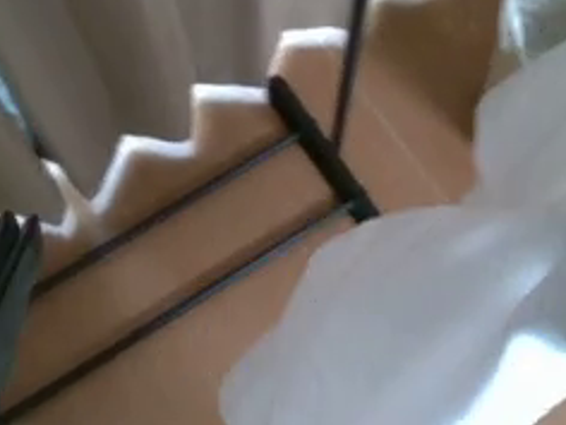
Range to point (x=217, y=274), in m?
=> 1.358 m
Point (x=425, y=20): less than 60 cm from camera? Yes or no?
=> no
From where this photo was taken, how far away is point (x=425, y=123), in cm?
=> 146.9 cm
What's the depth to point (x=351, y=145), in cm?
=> 145.0 cm
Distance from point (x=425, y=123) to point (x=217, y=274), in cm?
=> 47.7 cm
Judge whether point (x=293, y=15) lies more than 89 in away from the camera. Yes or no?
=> no
